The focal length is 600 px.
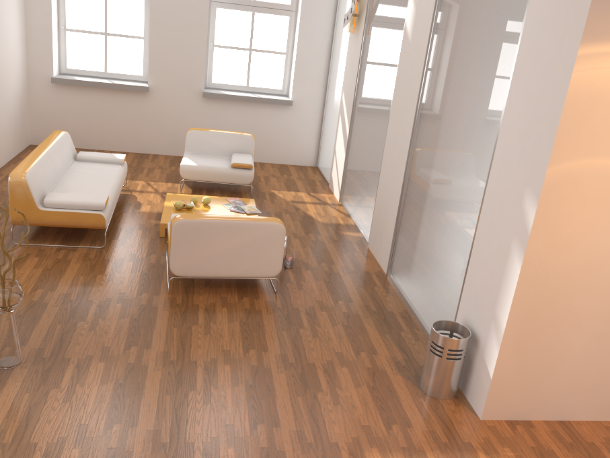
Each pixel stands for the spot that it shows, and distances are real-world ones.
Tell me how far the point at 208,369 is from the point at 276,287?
4.56 ft

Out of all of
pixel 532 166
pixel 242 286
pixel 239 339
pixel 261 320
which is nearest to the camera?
pixel 532 166

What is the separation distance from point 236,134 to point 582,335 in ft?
17.5

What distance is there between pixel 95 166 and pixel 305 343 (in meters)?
3.67

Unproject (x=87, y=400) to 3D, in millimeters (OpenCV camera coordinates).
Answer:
(-1260, 993, 3437)

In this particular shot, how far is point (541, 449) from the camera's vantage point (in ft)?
11.5

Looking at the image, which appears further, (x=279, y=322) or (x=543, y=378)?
(x=279, y=322)

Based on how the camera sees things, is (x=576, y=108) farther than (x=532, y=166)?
No

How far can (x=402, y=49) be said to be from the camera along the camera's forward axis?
18.5 feet

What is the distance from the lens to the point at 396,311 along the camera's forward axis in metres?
4.99

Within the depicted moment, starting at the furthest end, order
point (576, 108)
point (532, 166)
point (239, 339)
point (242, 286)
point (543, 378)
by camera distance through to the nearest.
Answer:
point (242, 286)
point (239, 339)
point (543, 378)
point (532, 166)
point (576, 108)

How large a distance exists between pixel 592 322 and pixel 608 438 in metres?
0.76

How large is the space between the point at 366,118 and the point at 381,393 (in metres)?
3.74

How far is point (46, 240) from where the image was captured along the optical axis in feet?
18.1

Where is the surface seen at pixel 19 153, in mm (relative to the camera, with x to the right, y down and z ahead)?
(-3926, -1030, 8147)

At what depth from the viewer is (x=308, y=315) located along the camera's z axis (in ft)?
15.5

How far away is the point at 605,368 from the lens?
3.72 metres

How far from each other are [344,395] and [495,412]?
0.94 meters

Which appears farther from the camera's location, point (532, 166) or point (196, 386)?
point (196, 386)

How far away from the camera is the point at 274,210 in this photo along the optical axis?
23.4 feet

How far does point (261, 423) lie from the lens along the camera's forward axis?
3.43m

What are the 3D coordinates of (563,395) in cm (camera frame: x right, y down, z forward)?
(162, 104, 375)

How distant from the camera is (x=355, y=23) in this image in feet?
24.5
